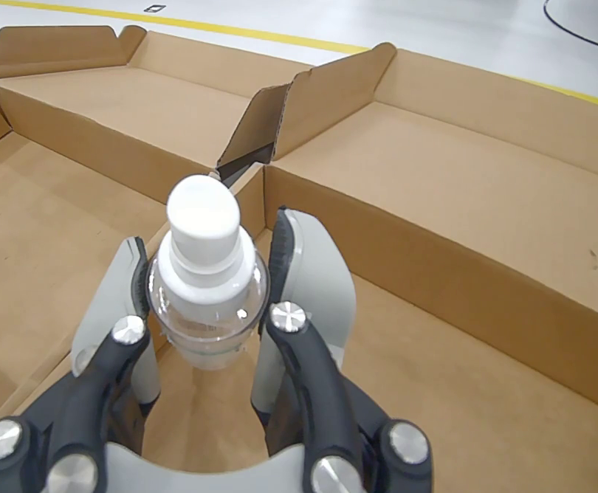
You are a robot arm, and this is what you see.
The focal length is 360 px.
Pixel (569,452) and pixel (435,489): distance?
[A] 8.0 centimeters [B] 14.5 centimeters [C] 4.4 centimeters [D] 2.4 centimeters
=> [A]
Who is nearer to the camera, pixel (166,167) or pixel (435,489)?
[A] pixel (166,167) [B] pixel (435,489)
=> [B]
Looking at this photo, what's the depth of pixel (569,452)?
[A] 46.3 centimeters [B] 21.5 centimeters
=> [B]
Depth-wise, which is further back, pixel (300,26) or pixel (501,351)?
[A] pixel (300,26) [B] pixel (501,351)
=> [A]
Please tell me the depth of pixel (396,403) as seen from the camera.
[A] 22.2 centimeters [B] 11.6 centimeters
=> [A]
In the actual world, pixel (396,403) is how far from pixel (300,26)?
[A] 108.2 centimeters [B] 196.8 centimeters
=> [B]
